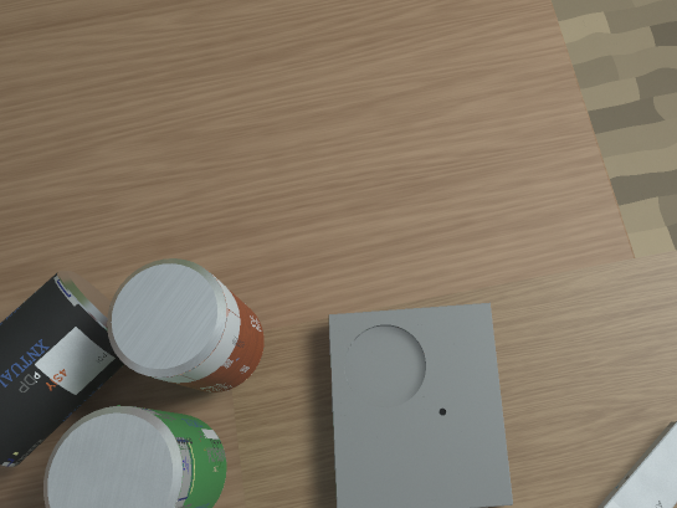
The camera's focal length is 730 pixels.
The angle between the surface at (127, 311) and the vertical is 90 deg.
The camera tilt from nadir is 15 deg.
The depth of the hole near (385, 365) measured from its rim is 0.005m.
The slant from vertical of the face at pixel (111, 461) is 90 deg.
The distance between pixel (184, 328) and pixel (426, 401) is 0.167m.
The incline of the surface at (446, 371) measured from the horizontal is 0 deg.
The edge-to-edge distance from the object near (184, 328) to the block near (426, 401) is 0.048m.
